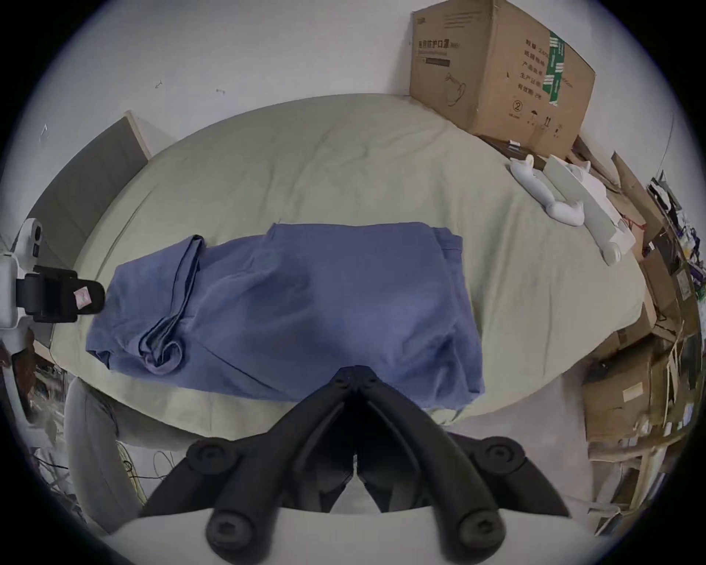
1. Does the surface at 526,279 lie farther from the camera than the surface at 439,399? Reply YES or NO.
YES
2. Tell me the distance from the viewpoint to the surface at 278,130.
The camera is 17.1 inches from the surface at 278,130.
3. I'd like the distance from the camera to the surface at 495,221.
That's 9.3 inches.
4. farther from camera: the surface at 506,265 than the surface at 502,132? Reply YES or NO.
NO
